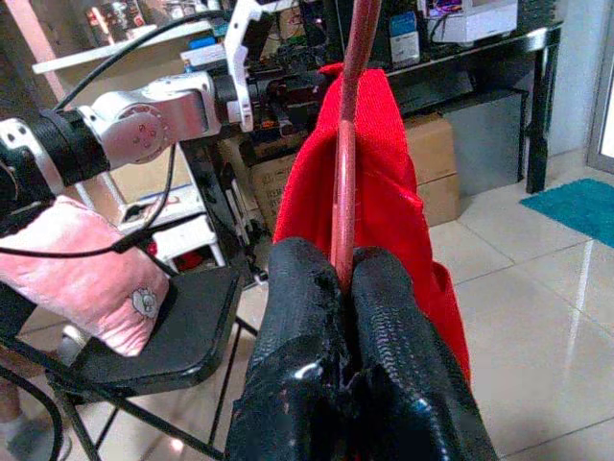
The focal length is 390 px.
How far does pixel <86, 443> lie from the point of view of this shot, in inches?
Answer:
It's roughly 35.0 inches from the lens.
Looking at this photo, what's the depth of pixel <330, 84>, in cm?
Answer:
Depth: 39.2 centimetres.
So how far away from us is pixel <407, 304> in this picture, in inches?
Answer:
Somewhere near 2.7 inches.
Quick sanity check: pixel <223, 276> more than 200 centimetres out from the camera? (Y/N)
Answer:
N.
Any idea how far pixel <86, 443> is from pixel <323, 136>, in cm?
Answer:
Roughly 105.9 centimetres in a straight line.
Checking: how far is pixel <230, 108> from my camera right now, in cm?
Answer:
It's about 37.7 centimetres away.
